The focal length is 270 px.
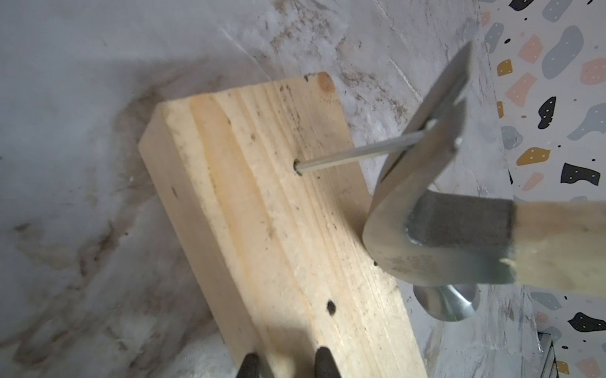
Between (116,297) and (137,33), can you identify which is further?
(137,33)

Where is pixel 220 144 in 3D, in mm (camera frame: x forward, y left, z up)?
(80, 25, 12)

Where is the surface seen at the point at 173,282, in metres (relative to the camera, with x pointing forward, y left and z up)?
(0.098, 0.051, -0.035)

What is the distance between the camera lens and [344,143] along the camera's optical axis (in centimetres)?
12.0

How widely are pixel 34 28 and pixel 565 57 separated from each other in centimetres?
60.1

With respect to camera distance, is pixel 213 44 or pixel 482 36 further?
pixel 482 36

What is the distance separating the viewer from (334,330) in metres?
0.099

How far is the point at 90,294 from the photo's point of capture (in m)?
0.080

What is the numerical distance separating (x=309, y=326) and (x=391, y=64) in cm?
21.7

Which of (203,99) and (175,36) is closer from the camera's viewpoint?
(203,99)

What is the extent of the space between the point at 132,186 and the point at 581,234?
0.142m

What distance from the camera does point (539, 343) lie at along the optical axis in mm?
476

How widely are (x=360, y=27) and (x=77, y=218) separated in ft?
0.715

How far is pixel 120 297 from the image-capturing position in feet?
0.281

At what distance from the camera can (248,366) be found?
0.261 feet

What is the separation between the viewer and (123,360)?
0.083 m

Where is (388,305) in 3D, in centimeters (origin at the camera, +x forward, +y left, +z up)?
(12.4, -3.9, -5.2)

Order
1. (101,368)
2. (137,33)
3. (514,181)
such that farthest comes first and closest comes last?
(514,181) > (137,33) > (101,368)

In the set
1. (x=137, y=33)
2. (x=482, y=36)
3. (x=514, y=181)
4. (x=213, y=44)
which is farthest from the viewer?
(x=514, y=181)

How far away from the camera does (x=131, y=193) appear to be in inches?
3.70

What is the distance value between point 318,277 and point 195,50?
107 mm

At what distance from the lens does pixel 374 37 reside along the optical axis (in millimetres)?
229

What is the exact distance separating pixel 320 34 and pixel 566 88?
45.8 cm
